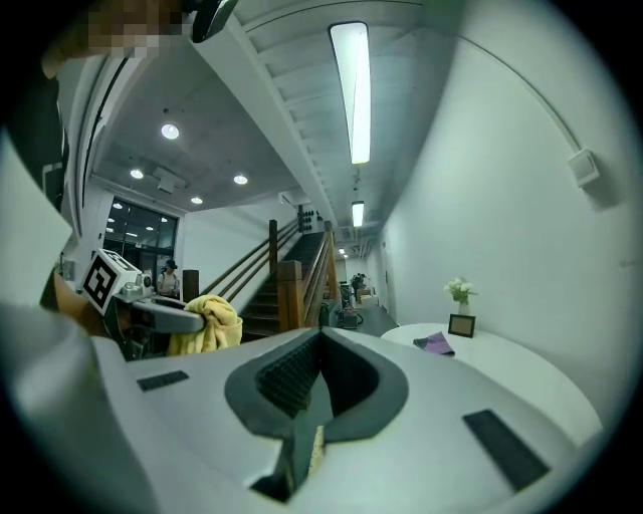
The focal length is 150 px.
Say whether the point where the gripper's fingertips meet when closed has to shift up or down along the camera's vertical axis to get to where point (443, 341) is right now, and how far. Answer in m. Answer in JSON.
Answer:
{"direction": "down", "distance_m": 0.374}

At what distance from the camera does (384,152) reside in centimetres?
161.1

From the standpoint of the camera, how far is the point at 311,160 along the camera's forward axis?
1721mm

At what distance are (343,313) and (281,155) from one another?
2.89 meters

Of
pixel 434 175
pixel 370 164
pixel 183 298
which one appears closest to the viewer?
pixel 434 175

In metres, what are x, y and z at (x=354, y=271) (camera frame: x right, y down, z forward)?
(1.102, 0.571, 5.191)

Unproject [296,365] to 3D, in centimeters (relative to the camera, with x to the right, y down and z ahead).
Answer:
(-1.4, 6.2, 7.4)

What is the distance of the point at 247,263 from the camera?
2660mm

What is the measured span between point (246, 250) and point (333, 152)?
2.21 meters

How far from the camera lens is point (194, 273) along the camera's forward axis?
4.935 ft

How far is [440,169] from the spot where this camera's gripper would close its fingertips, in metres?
1.38

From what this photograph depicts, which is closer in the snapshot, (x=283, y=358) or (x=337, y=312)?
(x=283, y=358)

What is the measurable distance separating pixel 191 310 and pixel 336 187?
2543 millimetres

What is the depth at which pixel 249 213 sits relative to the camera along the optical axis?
2.88 meters

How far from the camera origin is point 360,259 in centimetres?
524.0

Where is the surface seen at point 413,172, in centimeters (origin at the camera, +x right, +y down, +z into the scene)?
(96.4, -88.2, 135.2)

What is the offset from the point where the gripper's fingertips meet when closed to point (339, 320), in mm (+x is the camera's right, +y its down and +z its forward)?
(331, 1227, 2704)

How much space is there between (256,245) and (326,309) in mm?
1906

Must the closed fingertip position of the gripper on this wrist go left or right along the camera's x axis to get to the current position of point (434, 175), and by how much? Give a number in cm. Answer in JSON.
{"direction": "right", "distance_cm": 91.4}

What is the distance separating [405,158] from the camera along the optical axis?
1458 millimetres

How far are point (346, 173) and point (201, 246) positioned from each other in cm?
227.8

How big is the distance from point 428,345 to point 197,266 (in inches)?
95.32

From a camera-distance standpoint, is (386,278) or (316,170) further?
(386,278)

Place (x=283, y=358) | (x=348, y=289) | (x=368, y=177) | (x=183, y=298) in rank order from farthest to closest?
(x=348, y=289), (x=368, y=177), (x=183, y=298), (x=283, y=358)

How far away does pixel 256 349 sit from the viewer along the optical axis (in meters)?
0.07

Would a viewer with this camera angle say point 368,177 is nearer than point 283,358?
No

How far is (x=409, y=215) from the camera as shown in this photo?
1.72 metres
